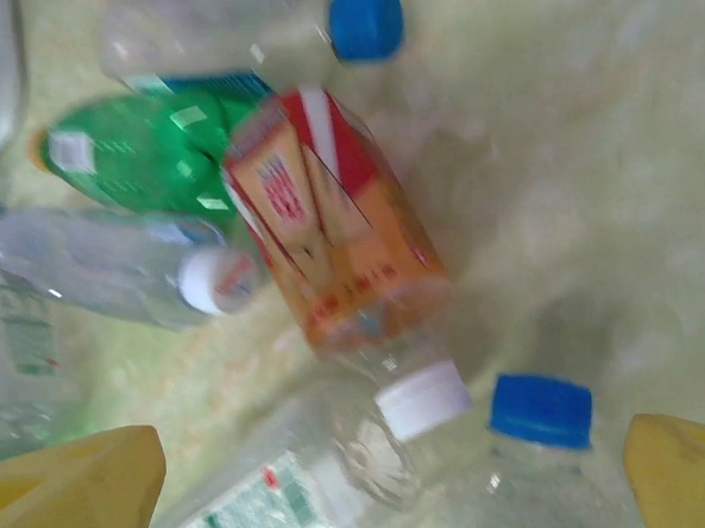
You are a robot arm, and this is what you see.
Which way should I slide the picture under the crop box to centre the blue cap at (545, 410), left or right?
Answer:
left
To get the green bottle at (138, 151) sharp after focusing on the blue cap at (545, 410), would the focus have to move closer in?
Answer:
no
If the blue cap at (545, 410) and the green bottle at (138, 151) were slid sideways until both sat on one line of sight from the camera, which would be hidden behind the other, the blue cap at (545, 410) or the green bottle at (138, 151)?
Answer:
the green bottle
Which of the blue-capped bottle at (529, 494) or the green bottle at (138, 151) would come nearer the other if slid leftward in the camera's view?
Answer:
the blue-capped bottle
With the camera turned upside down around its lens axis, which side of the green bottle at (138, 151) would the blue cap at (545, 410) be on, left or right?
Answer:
left
